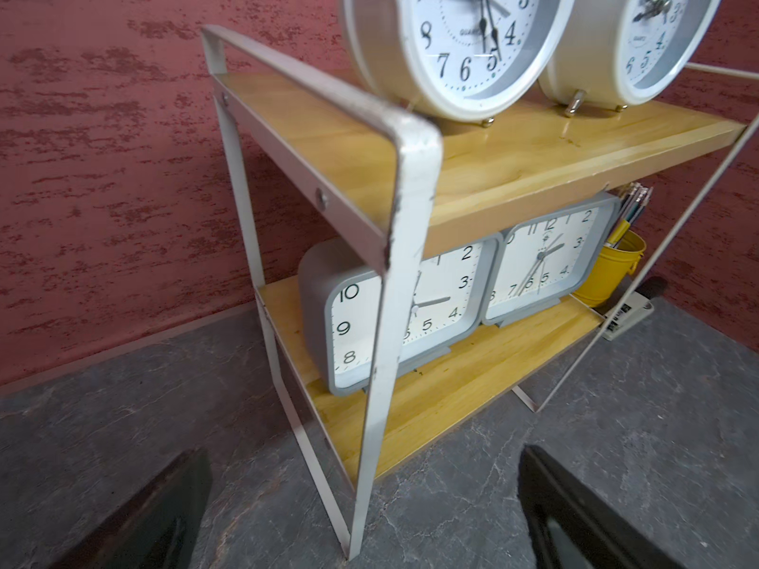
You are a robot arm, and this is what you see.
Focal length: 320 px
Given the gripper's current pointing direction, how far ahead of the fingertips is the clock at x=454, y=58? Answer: 0.090 m.
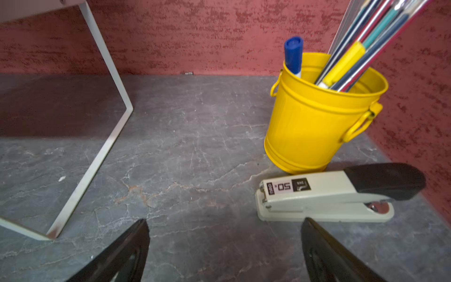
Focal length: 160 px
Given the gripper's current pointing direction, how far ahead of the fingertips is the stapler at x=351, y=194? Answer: 0.049 m.
